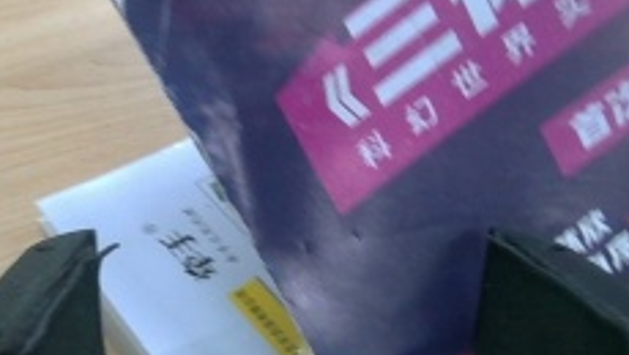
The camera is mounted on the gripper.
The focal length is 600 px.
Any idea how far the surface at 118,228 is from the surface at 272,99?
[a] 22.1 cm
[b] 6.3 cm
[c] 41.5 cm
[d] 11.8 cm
b
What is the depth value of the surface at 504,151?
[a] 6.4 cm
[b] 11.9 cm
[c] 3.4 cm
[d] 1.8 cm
b
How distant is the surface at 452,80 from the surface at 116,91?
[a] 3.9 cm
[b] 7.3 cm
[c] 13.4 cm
c
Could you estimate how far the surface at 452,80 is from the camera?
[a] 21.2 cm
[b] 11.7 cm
b
